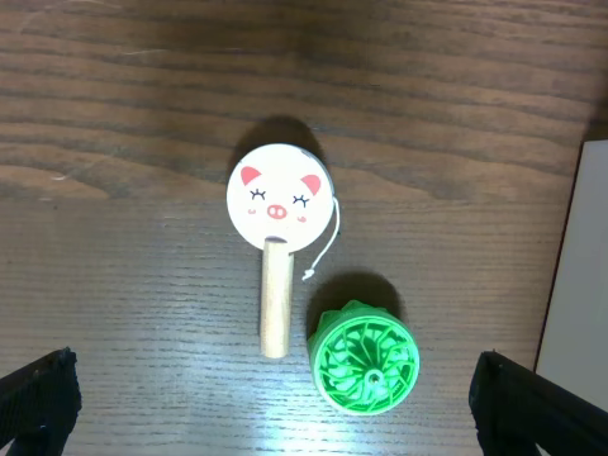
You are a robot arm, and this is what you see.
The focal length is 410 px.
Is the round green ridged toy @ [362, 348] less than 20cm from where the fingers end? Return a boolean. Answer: True
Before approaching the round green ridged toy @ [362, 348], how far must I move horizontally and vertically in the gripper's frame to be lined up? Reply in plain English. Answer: Move 4.4cm right and 6.1cm down.
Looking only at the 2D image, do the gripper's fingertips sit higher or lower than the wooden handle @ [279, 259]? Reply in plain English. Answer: In the 2D image, the gripper's fingertips appear lower than the wooden handle @ [279, 259].
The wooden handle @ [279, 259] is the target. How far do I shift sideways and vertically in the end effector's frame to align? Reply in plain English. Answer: Go 0.5cm right and 2.4cm down.
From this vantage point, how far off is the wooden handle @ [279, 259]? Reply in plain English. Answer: 19.1cm or so.
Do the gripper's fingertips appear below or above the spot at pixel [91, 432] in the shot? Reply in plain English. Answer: In the shot, the gripper's fingertips are above the spot at pixel [91, 432].
